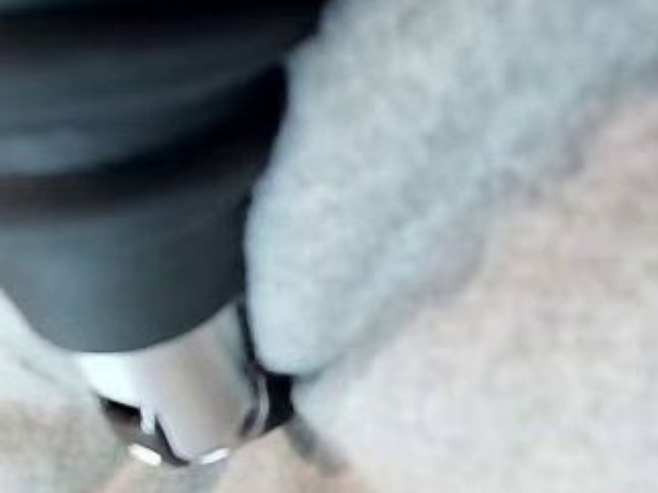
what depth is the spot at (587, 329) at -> 5.9 cm
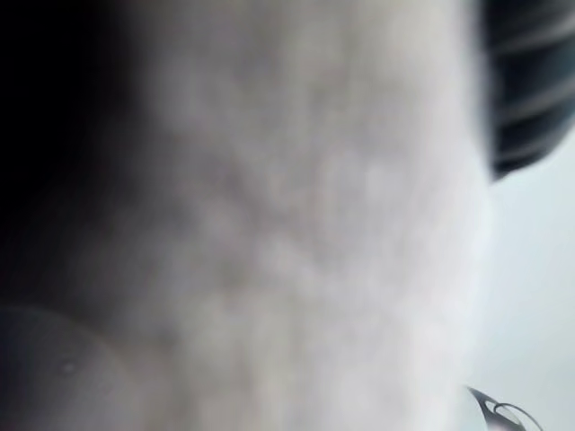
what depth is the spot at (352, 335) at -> 8.2 cm
